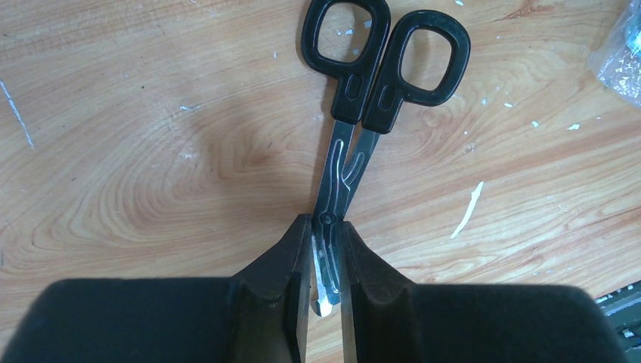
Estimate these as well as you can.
the point at (119, 38) vs the point at (170, 255), which is further away
(A) the point at (170, 255) (B) the point at (119, 38)
(A)
What depth does the camera see the point at (258, 65) at?
(A) 173 mm (B) 63 mm (C) 123 mm (D) 88 mm
(C)
depth from camera for the scissors seen at (343, 150)
(A) 40 mm (B) 253 mm (C) 74 mm (D) 137 mm
(D)
Camera distance of the point at (408, 69)?
(A) 67 mm (B) 283 mm (C) 33 mm (D) 138 mm
(D)
